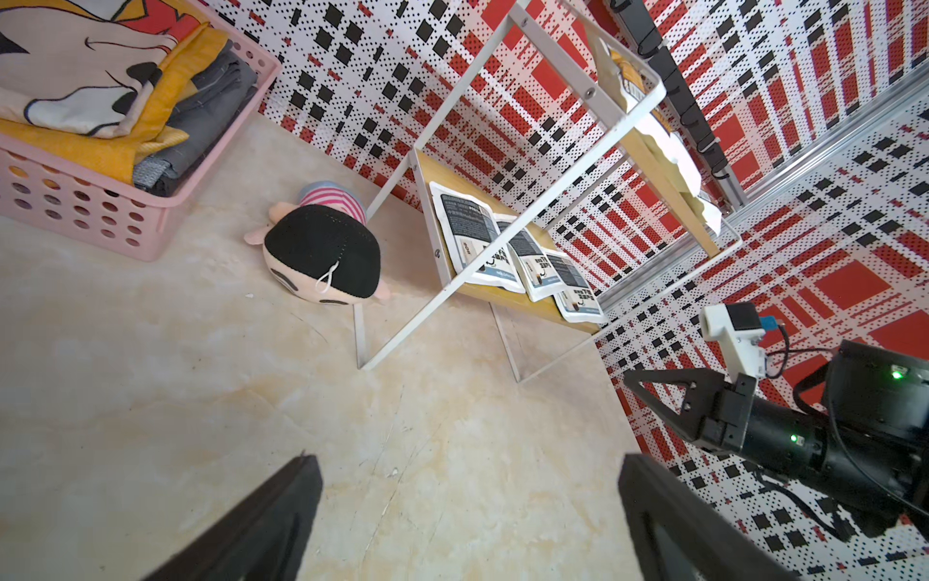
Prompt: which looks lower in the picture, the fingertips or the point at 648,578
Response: The point at 648,578.

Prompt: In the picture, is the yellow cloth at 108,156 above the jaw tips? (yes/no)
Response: Yes.

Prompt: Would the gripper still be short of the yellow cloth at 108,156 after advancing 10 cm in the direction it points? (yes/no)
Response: Yes.

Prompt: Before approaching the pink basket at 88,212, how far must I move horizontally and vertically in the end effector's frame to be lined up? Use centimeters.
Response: 28.2 cm left; 2.5 cm up.

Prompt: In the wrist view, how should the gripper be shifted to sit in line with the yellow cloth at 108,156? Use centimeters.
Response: 25.9 cm left; 6.1 cm up.

